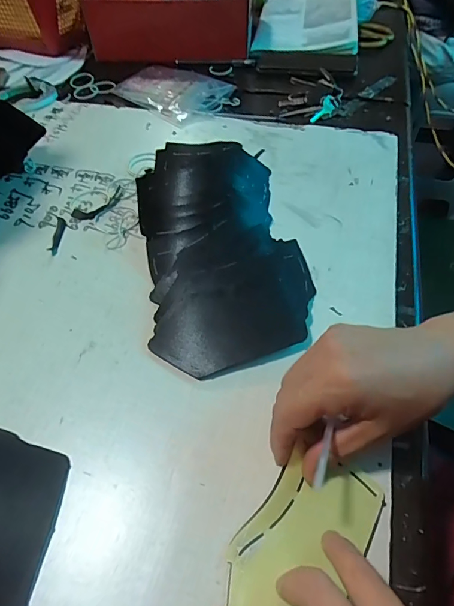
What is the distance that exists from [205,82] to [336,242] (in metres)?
0.380

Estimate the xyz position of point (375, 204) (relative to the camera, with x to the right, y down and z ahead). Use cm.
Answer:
(16.9, -11.2, 46.2)

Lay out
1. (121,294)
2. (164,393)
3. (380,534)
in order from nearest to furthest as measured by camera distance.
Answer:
(380,534) < (164,393) < (121,294)

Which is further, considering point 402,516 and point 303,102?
point 303,102

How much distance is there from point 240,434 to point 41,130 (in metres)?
0.446

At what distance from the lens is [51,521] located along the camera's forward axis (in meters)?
0.273

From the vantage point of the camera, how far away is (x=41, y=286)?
40.4 centimetres

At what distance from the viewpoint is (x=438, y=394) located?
244 millimetres

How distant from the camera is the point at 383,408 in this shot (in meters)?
0.243

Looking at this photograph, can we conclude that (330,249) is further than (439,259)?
No

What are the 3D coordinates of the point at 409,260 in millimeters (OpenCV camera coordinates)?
(186, -44, 413)

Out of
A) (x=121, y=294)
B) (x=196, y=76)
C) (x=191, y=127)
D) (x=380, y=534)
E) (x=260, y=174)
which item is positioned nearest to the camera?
(x=380, y=534)

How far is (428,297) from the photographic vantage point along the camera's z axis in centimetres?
131.5

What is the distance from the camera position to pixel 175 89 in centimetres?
62.6

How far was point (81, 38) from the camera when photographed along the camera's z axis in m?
0.775

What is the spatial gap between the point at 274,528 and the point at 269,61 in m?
0.688

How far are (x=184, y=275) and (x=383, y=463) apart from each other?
0.730 feet

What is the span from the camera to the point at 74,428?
313 mm

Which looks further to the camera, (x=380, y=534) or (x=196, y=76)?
(x=196, y=76)

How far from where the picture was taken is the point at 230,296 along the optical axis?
35.9 cm

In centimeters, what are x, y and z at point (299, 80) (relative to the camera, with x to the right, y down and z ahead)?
(11.2, -34.6, 63.1)

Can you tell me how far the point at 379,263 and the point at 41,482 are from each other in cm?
34.7

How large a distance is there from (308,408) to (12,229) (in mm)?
389
